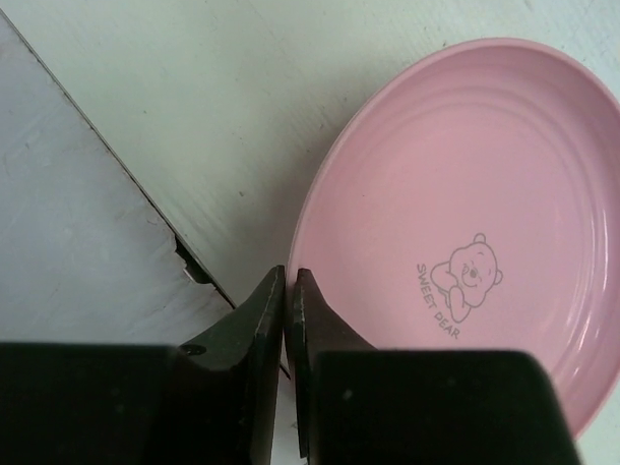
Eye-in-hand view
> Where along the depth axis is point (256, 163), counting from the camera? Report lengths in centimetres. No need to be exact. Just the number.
19
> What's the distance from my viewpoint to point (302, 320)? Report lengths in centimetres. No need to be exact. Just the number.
9
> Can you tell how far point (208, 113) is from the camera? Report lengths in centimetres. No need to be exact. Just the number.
19
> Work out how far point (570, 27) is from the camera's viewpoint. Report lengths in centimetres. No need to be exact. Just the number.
20
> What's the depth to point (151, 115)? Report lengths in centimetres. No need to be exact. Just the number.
19
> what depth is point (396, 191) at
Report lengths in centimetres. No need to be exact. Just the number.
17
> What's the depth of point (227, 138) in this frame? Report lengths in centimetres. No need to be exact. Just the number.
19
